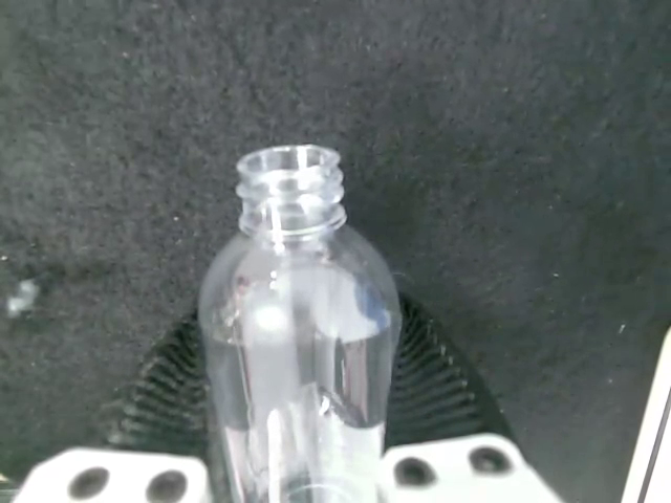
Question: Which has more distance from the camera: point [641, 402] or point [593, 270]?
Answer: point [641, 402]

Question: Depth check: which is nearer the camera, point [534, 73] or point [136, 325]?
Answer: point [534, 73]

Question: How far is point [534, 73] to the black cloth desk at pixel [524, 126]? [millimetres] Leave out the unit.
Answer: 12

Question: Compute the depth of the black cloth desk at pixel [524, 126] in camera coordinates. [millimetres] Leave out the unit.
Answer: 119

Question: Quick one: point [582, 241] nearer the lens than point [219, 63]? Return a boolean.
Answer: False

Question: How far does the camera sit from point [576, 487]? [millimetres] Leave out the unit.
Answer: 175

